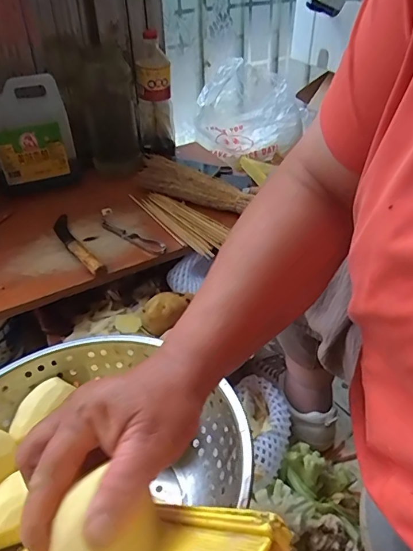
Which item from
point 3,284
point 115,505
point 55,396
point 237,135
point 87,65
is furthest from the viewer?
point 237,135

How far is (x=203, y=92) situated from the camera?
1158 mm

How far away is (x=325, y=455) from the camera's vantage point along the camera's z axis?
0.75 metres

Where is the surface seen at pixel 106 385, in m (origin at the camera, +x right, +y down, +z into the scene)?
(-0.064, 0.070, 0.282)

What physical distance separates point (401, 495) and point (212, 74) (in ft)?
3.72

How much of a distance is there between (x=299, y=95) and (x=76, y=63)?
0.61 m

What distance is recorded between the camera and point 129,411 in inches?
10.31

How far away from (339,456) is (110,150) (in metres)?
0.78

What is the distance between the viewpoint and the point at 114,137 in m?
1.00

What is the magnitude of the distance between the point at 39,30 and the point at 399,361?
40.74 inches

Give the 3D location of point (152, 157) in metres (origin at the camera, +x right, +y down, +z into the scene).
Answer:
(-0.114, -0.249, 0.936)

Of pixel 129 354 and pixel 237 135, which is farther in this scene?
pixel 237 135

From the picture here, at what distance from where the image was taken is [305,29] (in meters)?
1.17

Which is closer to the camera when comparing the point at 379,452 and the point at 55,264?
the point at 379,452

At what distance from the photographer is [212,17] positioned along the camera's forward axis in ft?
3.61

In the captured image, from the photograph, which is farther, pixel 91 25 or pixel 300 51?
pixel 300 51

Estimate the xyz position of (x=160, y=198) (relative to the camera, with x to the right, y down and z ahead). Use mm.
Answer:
(-92, -154, 886)

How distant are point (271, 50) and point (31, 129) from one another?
0.73 metres

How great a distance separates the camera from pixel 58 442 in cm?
26.0

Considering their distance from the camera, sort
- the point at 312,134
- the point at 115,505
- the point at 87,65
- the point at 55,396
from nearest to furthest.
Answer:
the point at 115,505 < the point at 312,134 < the point at 55,396 < the point at 87,65

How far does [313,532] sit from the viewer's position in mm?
620

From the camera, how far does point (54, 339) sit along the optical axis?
2.475ft

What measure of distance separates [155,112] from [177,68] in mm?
153
